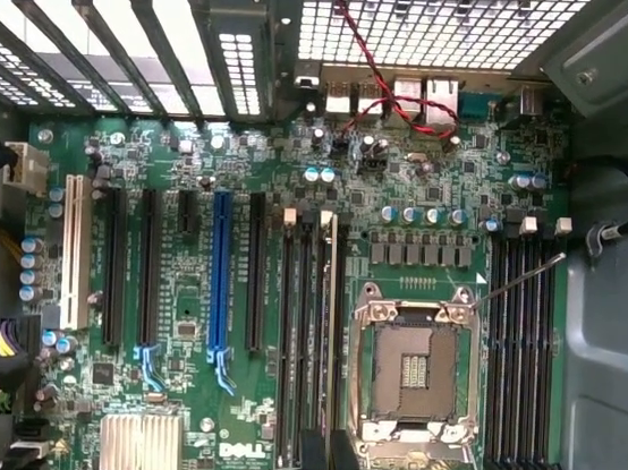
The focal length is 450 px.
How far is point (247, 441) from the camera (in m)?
0.261
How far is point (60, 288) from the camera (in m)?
0.257
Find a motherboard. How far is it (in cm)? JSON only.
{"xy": [239, 288], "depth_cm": 26.2}
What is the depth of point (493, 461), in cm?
26.0
